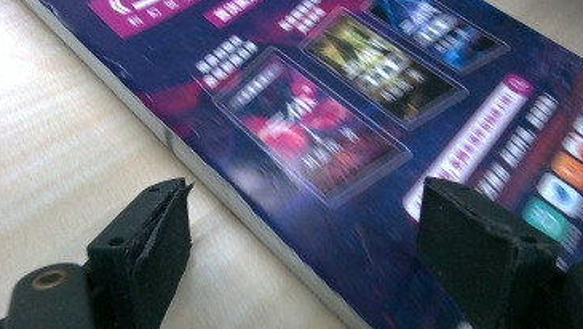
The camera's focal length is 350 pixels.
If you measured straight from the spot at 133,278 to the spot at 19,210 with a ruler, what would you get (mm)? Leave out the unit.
74

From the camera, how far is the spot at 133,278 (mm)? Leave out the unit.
59

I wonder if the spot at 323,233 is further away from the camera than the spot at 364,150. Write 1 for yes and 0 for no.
0

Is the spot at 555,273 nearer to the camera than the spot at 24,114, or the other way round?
spot at 555,273

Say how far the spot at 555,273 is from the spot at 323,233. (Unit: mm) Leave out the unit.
59

